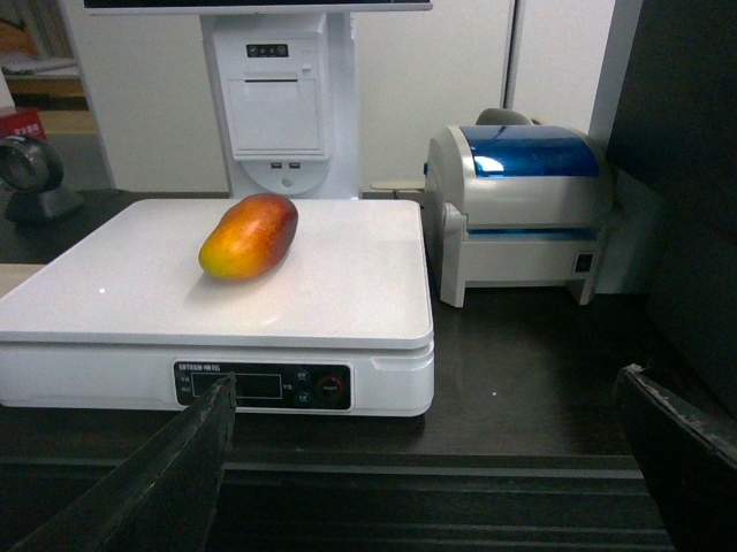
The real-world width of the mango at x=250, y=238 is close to 6.0 cm.
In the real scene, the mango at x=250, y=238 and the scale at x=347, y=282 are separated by 8.8 cm, point to point.
